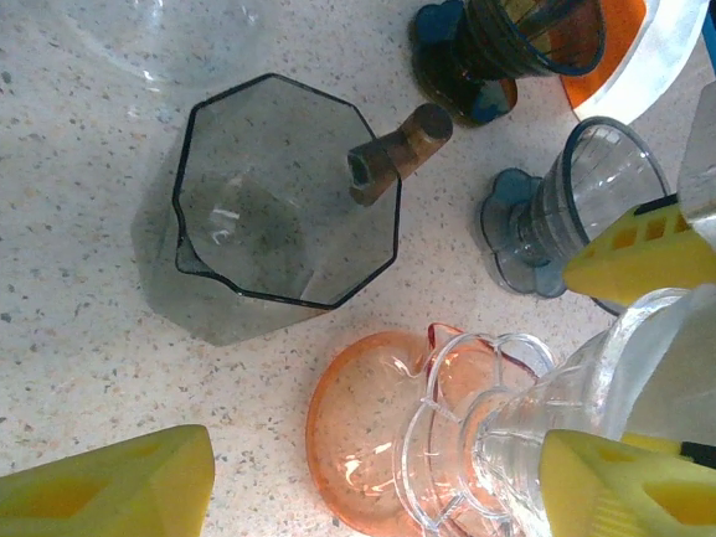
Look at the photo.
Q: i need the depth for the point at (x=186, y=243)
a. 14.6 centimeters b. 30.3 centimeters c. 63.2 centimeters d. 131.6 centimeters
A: a
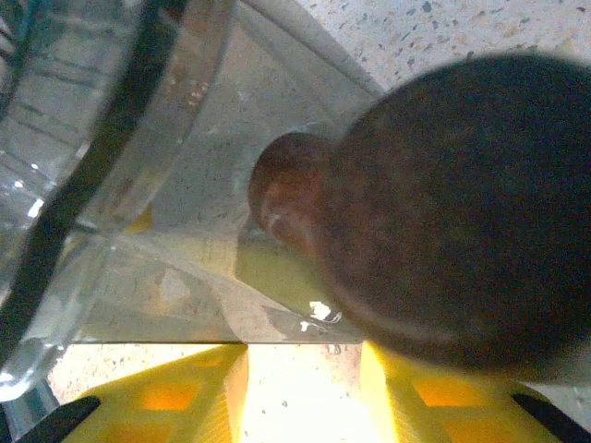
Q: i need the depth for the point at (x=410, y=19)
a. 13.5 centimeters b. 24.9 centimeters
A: a
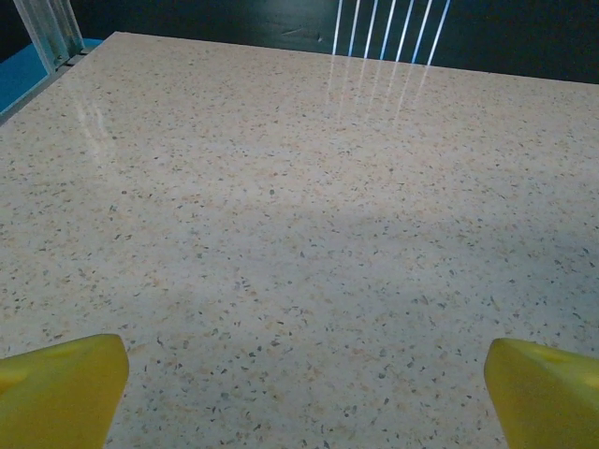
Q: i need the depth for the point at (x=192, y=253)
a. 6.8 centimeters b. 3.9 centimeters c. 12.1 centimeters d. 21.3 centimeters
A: d
